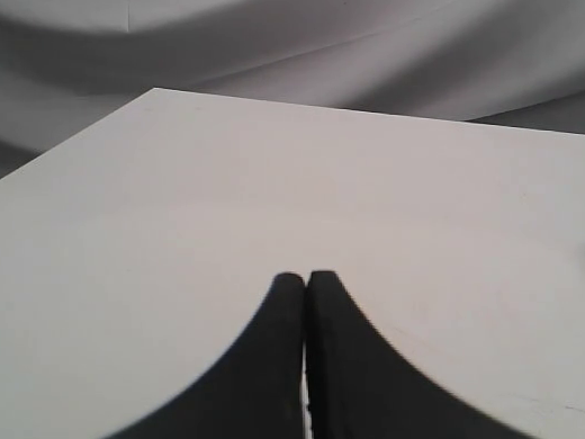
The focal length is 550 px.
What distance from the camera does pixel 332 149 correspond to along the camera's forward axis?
0.628 metres

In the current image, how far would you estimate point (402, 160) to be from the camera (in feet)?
1.976

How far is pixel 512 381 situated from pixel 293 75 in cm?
71.3

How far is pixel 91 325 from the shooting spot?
15.40 inches

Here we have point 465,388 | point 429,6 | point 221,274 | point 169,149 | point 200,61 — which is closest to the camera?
point 465,388

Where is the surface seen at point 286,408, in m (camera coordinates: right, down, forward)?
(-0.001, 0.022, 0.067)

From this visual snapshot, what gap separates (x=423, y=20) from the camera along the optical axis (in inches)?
33.32

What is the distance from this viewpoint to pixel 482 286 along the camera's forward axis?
1.385 feet

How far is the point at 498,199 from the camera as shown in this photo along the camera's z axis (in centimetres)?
52.8

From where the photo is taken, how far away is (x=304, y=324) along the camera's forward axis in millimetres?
96

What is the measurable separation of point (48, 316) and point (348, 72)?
67.0 cm

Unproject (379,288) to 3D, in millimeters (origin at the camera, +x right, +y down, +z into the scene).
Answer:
(66, 52, 421)

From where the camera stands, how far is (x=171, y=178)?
569 millimetres

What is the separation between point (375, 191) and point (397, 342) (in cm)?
20.1

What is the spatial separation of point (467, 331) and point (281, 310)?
31.6cm

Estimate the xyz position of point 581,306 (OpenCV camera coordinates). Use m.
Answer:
(0.207, 0.062, 0.403)

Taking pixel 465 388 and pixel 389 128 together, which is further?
pixel 389 128

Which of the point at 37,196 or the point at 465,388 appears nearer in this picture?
the point at 465,388

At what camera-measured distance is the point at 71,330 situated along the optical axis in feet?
1.274

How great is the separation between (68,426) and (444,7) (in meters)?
0.756

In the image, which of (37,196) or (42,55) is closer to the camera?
(37,196)

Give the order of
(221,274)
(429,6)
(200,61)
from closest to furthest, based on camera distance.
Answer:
(221,274) → (429,6) → (200,61)

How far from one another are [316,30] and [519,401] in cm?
70.6
